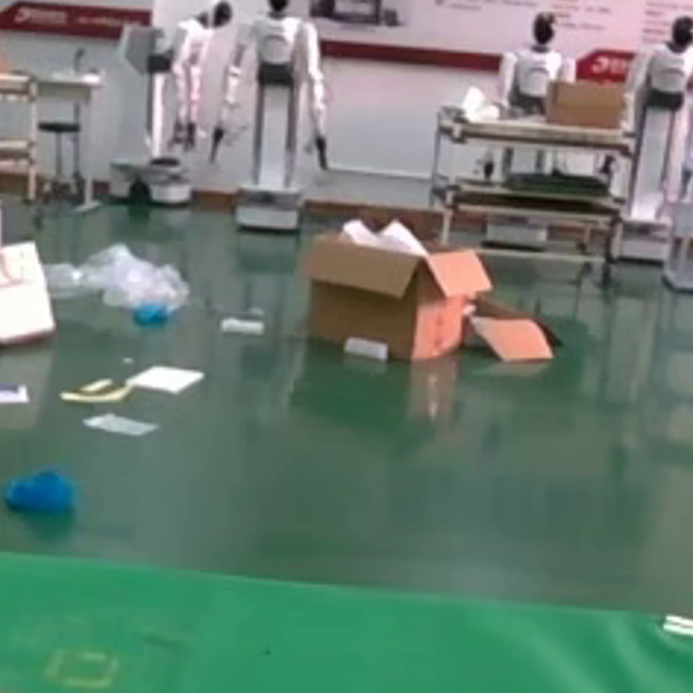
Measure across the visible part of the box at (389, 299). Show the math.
True span ≈ 60.7 cm
Opposite edges: (311, 291), (466, 308)
Span in pixels = √((466 − 311)² + (308 − 291)²) = 156 px
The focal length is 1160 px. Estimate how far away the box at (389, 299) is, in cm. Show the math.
Distance from the camera = focal length × true span ÷ span in pixels = 1160 × 60.7 ÷ 156 = 451.4 cm
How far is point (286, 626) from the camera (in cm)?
74.2
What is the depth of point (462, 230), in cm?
647.2
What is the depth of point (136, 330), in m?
4.44
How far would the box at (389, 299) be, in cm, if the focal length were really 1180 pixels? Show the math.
Distance from the camera = focal length × true span ÷ span in pixels = 1180 × 60.7 ÷ 156 = 459.1 cm
